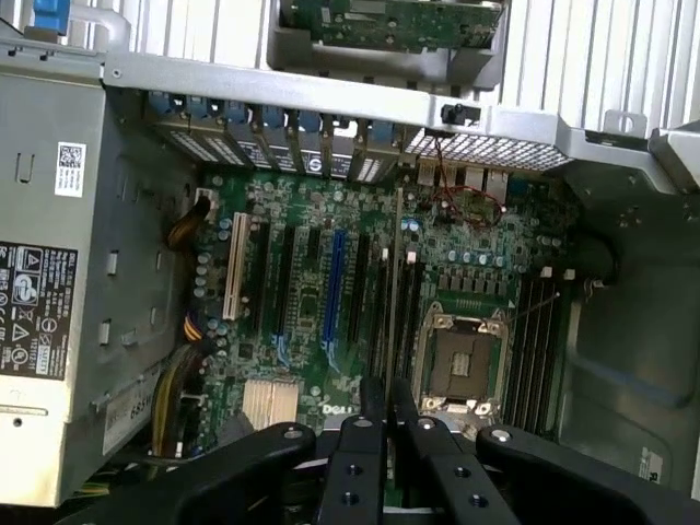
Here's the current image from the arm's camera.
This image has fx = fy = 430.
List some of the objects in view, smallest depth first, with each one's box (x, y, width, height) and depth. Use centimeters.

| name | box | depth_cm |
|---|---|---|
| open metal computer case | [0, 0, 700, 506] | 21.6 |
| green circuit board | [290, 0, 212, 52] | 32.7 |
| green circuit board | [190, 171, 385, 279] | 35.9 |
| red and black wire | [432, 138, 73, 91] | 36.1 |

